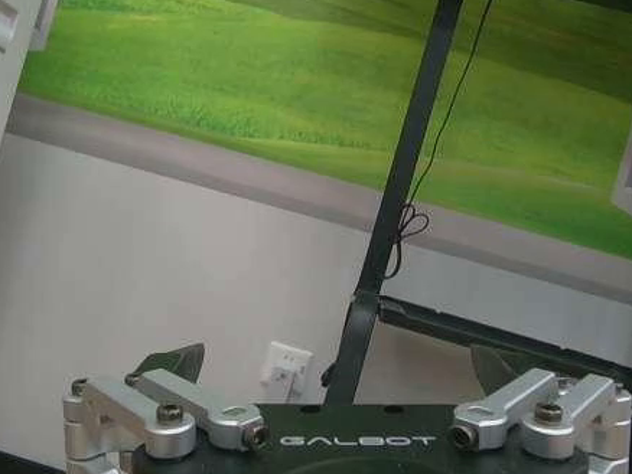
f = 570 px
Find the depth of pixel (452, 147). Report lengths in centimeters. around 109.2 cm
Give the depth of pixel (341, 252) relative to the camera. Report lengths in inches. around 43.4 in
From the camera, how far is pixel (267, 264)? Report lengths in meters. around 1.109 m
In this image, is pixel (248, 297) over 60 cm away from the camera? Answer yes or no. yes
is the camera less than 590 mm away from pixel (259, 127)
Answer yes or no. no
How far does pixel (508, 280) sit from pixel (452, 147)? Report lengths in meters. around 0.278 m
